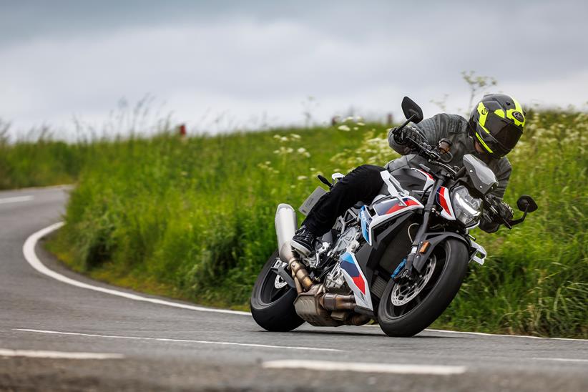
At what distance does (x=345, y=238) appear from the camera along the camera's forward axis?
13.5 m

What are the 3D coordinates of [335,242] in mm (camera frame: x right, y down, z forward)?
(328, 367, 13719)

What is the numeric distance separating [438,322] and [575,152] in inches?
170

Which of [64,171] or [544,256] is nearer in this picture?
[544,256]

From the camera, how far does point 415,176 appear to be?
13070mm

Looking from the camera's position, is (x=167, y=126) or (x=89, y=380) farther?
(x=167, y=126)

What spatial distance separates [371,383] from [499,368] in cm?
111

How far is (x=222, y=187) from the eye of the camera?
26437 millimetres

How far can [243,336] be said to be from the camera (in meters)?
12.8

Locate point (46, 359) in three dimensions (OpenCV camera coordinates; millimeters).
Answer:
(-1223, 807, 8648)

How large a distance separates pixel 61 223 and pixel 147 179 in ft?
13.0

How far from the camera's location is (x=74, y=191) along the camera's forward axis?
30922 millimetres

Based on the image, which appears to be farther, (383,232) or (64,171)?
(64,171)

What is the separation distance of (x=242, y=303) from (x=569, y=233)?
4.54 metres

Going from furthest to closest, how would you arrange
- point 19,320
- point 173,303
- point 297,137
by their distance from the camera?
1. point 297,137
2. point 173,303
3. point 19,320

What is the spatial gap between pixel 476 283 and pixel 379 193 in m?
3.38

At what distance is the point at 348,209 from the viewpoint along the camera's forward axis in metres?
13.7

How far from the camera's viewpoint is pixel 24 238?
30172mm

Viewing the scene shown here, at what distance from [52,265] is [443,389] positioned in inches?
773

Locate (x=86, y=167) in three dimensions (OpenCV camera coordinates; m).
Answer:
(-4.08, -0.55, 34.37)

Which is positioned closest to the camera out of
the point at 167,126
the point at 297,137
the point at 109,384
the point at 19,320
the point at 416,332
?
the point at 109,384

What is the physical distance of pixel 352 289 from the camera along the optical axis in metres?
12.8

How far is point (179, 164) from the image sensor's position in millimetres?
31750
